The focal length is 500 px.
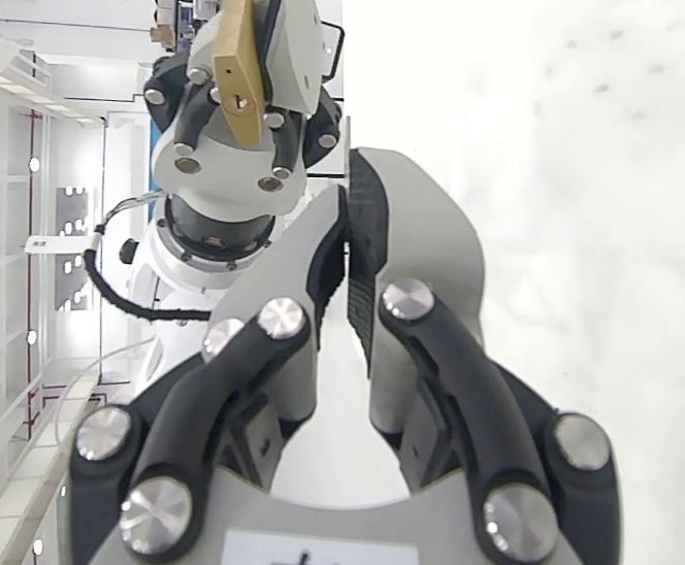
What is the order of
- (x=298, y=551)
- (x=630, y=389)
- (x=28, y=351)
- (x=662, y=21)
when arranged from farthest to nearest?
(x=28, y=351) > (x=630, y=389) > (x=662, y=21) > (x=298, y=551)

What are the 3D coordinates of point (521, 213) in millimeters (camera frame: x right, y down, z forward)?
(108, -41, 299)

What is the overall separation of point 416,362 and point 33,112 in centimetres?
759.8

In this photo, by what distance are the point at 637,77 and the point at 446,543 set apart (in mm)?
214

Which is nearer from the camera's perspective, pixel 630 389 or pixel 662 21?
pixel 662 21

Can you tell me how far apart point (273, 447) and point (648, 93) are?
8.16 inches

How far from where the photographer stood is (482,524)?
69 mm

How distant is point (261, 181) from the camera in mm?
234

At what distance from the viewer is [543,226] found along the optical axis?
28.0cm

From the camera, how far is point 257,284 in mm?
102

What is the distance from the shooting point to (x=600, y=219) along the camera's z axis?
0.239m

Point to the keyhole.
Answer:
[240, 104]

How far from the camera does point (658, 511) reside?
0.235m

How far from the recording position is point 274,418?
3.66 inches

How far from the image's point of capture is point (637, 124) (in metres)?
0.210

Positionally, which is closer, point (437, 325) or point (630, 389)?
point (437, 325)

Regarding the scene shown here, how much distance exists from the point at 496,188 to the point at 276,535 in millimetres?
289

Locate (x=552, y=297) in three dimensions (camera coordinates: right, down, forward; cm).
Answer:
(11.6, 0.8, 28.3)
